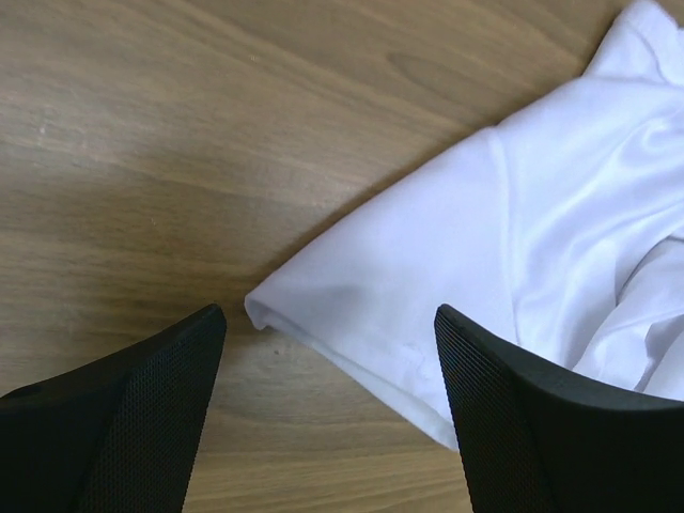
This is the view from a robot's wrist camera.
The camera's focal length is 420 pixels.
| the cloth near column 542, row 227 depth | 22.5 centimetres |
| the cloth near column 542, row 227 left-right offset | Right: 11.3 centimetres |
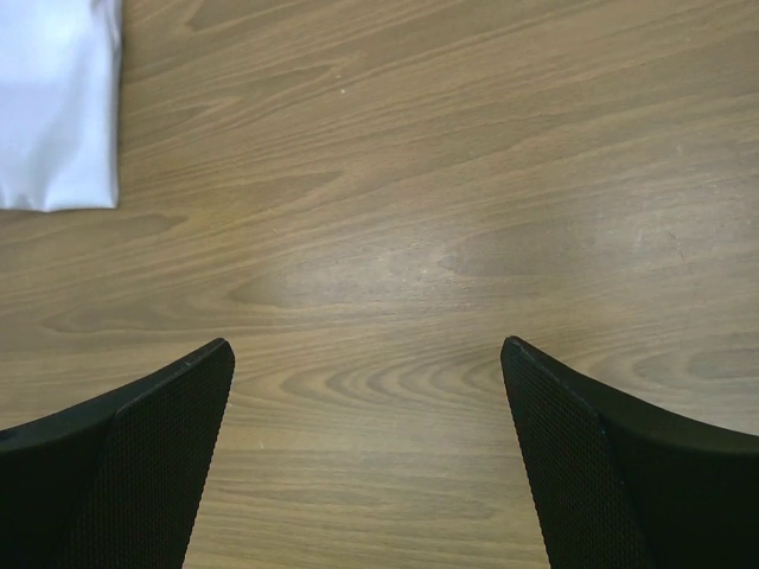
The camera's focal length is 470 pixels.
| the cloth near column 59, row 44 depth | 38.6 centimetres |
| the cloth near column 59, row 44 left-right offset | Left: 26.2 centimetres |
